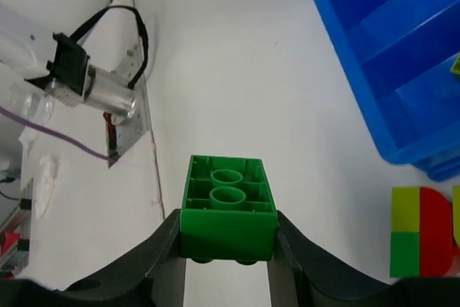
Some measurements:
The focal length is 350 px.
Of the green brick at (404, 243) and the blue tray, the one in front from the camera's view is the green brick.
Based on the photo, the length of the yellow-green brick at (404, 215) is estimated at 1.2 inches.
